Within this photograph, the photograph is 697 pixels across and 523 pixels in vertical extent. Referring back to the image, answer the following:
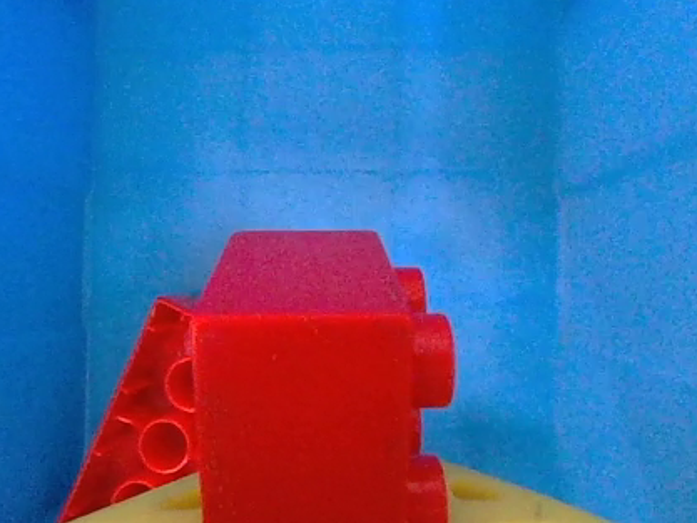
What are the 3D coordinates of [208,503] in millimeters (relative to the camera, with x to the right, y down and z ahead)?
(-13, 22, 60)

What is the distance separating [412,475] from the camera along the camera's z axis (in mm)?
67

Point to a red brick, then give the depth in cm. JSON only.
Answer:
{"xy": [308, 431], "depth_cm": 6.0}

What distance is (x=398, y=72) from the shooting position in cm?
16.9

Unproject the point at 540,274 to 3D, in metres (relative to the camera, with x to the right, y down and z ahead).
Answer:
(0.048, 0.003, 0.166)

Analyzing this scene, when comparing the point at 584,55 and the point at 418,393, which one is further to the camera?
the point at 584,55

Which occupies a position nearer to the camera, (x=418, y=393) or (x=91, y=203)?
(x=418, y=393)

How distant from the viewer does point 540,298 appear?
166mm

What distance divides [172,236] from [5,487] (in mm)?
71

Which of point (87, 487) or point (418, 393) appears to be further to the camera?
point (87, 487)

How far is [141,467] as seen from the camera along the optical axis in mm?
152

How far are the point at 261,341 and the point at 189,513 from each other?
0.099 feet

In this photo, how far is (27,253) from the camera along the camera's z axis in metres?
0.145

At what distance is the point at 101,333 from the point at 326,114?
0.083 meters

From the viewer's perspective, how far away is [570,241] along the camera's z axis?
0.526 ft

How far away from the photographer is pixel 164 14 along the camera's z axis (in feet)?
0.571

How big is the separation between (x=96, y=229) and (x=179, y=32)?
0.058 metres

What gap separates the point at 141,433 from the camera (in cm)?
15.1
